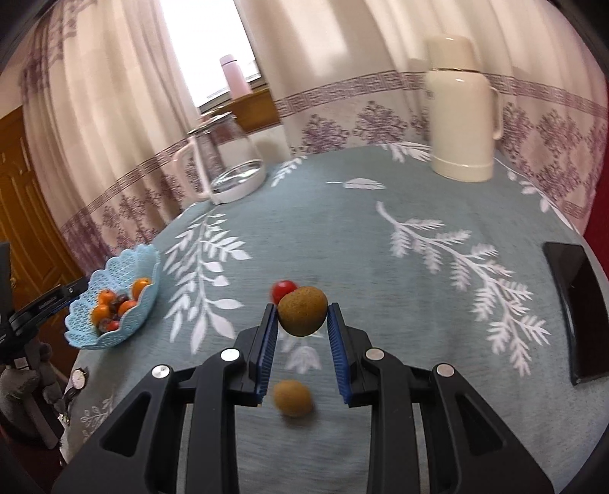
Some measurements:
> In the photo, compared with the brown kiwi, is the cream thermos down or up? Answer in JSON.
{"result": "up"}
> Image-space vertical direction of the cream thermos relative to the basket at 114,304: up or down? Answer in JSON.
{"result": "up"}
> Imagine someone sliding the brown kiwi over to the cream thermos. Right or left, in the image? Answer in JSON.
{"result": "right"}
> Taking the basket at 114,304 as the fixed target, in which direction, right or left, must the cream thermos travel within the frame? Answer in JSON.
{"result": "left"}
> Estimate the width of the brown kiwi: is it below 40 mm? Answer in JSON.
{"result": true}
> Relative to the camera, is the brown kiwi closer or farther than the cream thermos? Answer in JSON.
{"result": "closer"}
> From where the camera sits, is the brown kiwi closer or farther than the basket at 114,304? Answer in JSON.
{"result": "closer"}
